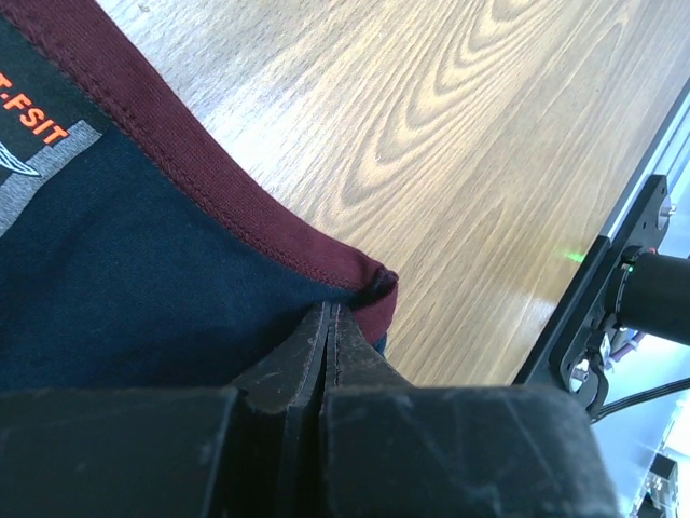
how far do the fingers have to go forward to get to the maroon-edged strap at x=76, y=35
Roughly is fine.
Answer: 1cm
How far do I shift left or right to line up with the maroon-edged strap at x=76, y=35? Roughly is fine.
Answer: left: 5cm
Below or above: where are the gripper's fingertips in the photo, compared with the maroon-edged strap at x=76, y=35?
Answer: below
